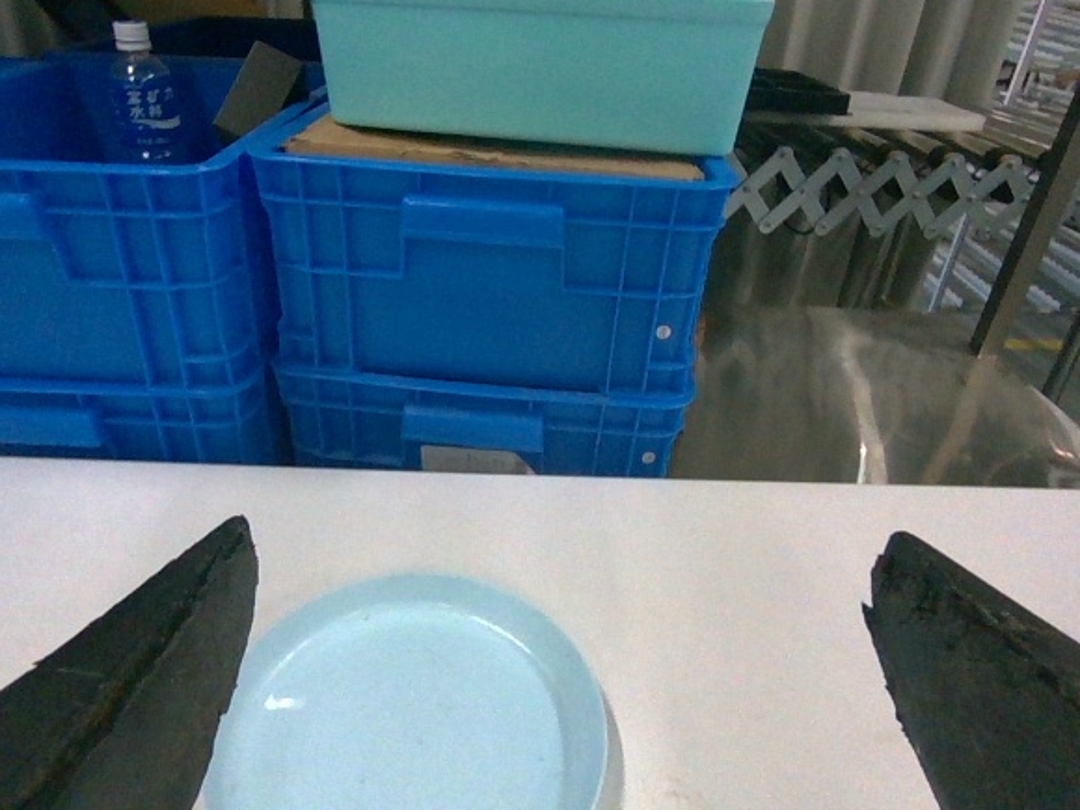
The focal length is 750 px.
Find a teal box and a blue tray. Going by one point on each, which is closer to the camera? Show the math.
Teal box: pixel (539, 51), depth ≈ 49.8 cm
Blue tray: pixel (410, 699), depth ≈ 37.0 cm
Comparison: 37.0 < 49.8
Closer: blue tray
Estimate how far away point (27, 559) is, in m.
0.444
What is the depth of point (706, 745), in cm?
35.5
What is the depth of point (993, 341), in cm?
127.8
